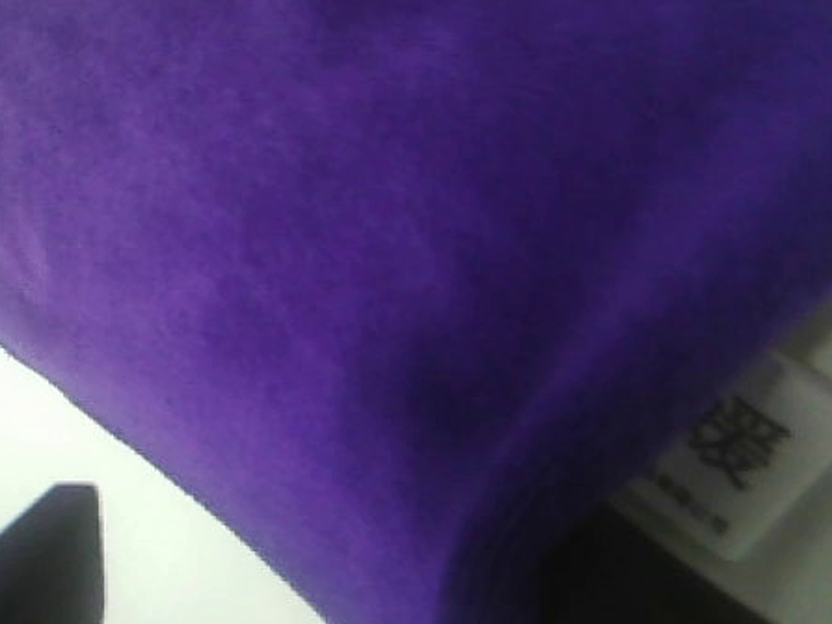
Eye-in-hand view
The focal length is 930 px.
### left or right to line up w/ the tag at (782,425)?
Easy: right.

